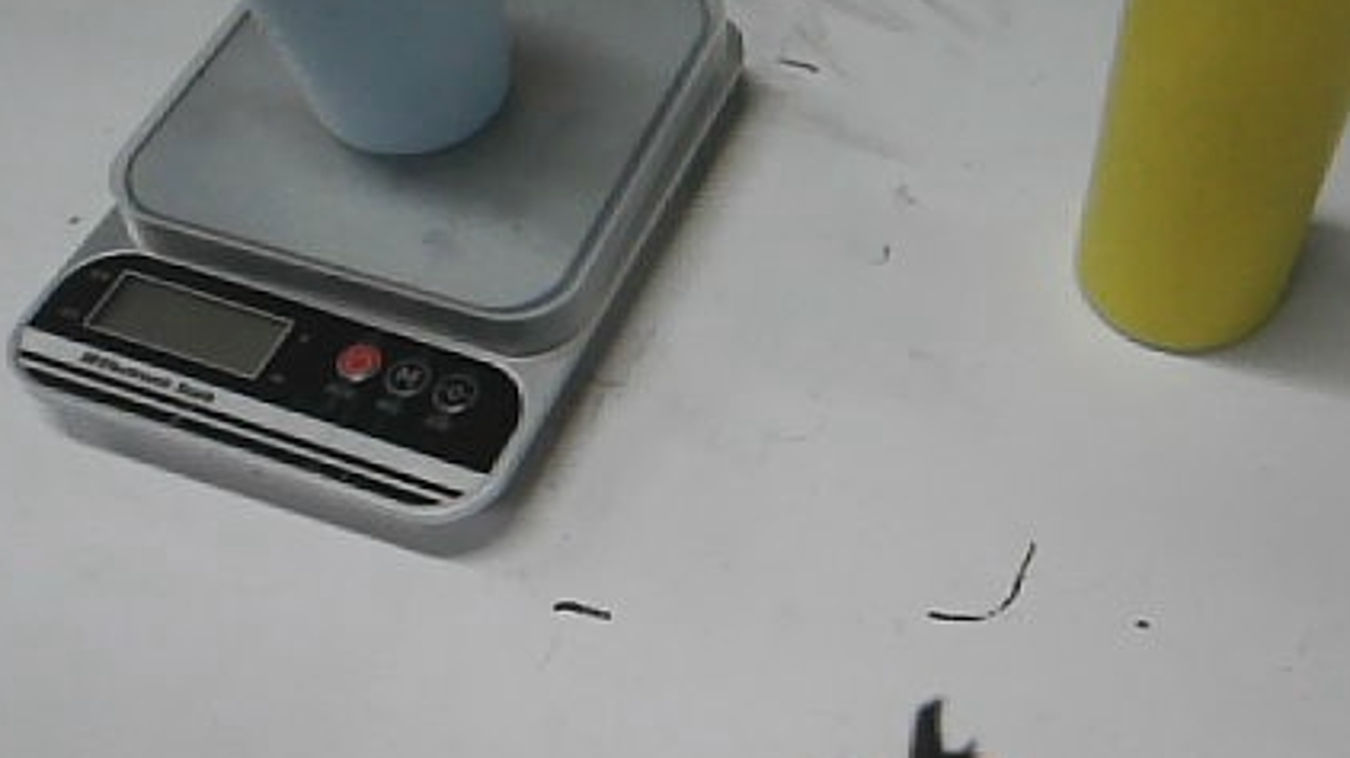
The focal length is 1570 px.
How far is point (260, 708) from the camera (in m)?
0.399
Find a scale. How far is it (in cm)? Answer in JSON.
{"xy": [353, 337], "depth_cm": 43.7}
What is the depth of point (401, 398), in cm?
42.7
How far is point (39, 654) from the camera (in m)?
0.406
